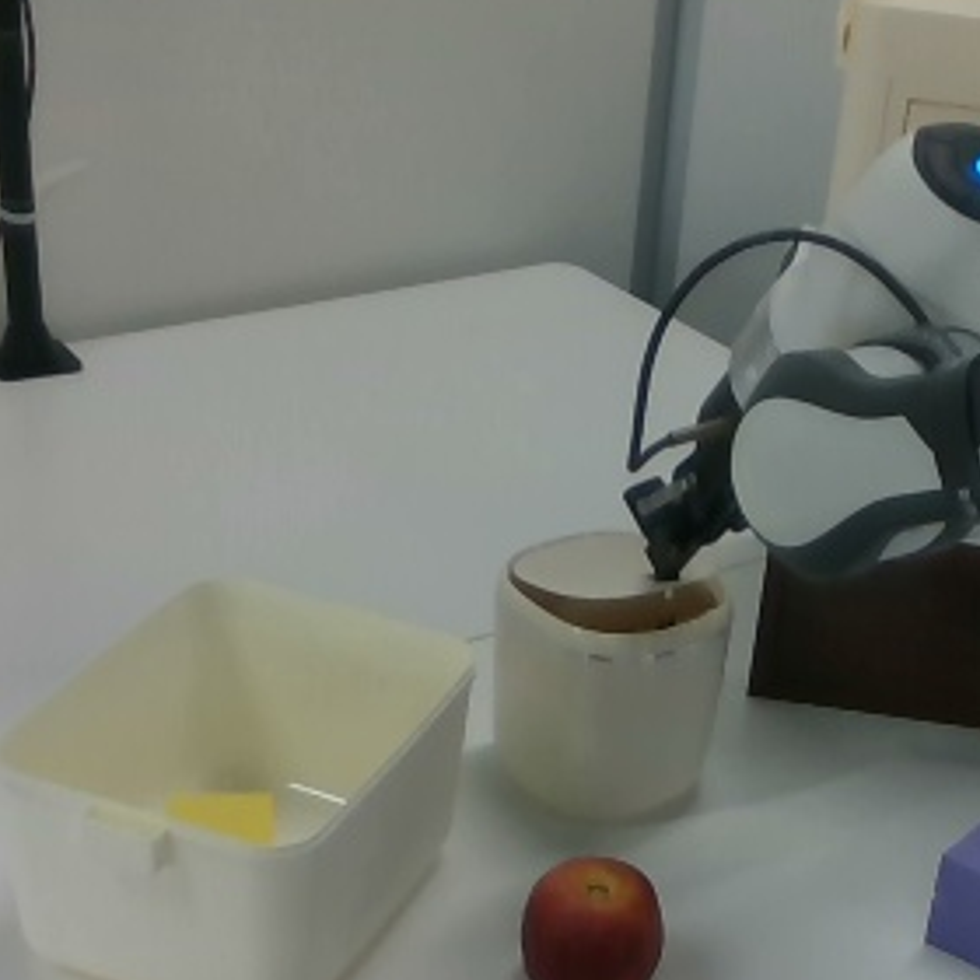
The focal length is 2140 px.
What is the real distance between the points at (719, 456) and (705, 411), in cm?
2.7
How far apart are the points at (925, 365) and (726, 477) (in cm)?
20.3
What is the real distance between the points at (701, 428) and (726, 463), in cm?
2.6
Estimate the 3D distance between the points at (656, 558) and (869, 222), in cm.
30.9
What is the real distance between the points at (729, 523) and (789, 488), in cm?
27.6
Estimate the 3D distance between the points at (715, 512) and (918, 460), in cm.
30.0
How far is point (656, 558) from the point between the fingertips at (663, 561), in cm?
2.2
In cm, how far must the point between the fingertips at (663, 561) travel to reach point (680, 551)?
3.2
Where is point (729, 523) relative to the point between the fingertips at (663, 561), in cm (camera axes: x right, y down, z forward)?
3.6, -1.5, -5.8
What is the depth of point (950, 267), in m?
0.950
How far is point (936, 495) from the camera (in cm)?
87.2
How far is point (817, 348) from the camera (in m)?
1.022
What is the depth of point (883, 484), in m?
0.890
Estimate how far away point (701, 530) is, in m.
1.183
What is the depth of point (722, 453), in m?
1.113
